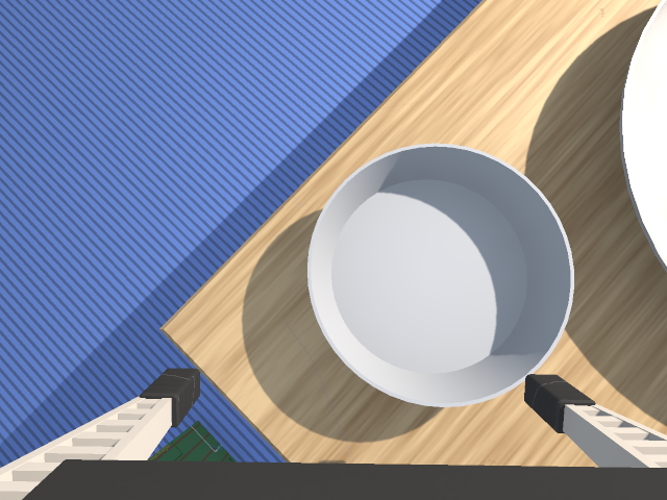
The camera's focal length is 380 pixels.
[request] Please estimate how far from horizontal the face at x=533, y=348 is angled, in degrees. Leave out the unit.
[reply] 70
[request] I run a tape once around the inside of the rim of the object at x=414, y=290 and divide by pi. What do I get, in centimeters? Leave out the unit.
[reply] 9.1
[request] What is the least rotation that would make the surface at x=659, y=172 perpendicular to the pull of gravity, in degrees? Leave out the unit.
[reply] 0
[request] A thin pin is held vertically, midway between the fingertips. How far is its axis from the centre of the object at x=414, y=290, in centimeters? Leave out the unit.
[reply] 4.4
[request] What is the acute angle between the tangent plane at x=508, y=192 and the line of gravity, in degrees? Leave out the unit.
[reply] 20
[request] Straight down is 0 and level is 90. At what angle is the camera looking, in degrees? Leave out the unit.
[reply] 8
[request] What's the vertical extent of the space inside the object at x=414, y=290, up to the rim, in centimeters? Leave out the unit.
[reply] 1.8
